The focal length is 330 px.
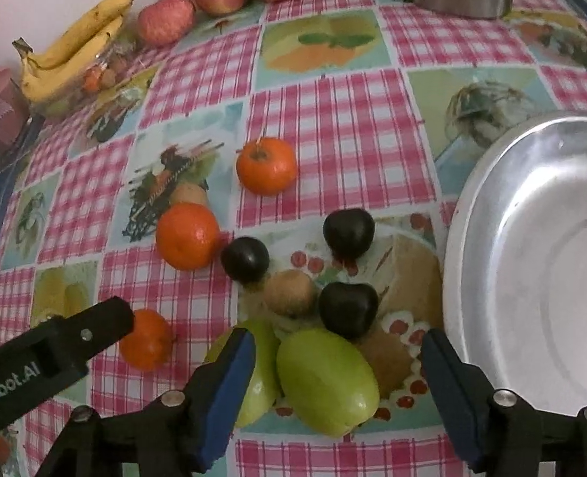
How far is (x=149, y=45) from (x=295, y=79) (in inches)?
10.14

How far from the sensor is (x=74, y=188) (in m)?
0.287

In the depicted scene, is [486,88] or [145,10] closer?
[486,88]

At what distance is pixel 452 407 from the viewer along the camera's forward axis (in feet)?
0.235

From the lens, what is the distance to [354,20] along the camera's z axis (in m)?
0.263

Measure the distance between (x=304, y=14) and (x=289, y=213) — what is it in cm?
24.5

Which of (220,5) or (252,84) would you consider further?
(220,5)

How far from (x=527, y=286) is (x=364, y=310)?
0.292 feet

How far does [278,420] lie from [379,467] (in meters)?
0.057

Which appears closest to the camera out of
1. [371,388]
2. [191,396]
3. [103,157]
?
[191,396]

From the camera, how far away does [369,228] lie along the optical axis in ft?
0.529

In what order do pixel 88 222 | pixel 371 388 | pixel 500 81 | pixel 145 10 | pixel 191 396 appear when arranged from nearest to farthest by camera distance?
pixel 191 396 < pixel 371 388 < pixel 500 81 < pixel 88 222 < pixel 145 10

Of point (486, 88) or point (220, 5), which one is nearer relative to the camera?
point (486, 88)

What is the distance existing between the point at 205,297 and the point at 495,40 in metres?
0.314

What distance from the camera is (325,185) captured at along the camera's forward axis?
196mm

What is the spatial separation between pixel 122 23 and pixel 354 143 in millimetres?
399

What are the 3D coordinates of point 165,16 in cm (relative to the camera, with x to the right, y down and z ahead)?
(-16.8, -27.4, 31.5)

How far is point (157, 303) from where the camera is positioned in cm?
19.9

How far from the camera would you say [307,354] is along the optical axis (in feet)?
0.423

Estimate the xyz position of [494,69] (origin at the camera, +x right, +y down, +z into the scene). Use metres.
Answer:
(0.153, -0.138, 0.197)

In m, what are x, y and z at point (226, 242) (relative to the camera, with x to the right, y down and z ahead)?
(-0.042, 0.002, 0.201)

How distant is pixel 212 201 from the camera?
8.55 inches

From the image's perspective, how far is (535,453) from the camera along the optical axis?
4.2 centimetres
